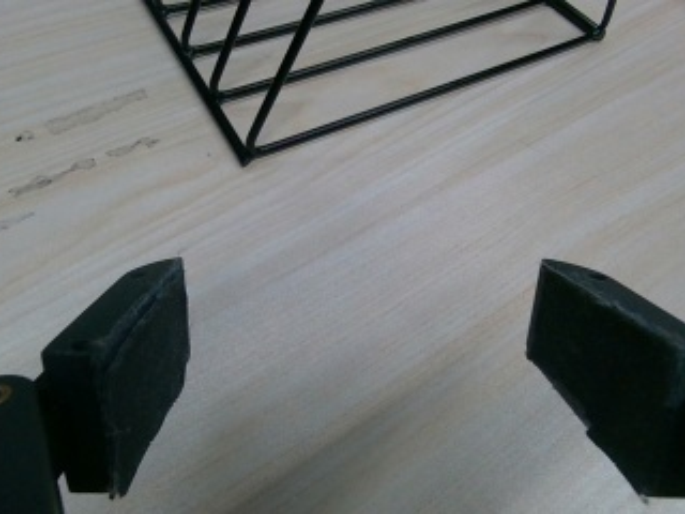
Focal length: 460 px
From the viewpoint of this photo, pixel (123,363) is 6.7 centimeters away.
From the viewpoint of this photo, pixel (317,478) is 11.9 centimeters away.
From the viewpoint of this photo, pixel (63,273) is 13.9 centimeters away.
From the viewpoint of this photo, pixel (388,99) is 19.7 centimeters away.
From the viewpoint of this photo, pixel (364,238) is 15.9 centimeters away.
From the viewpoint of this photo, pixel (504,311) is 15.1 centimeters away.
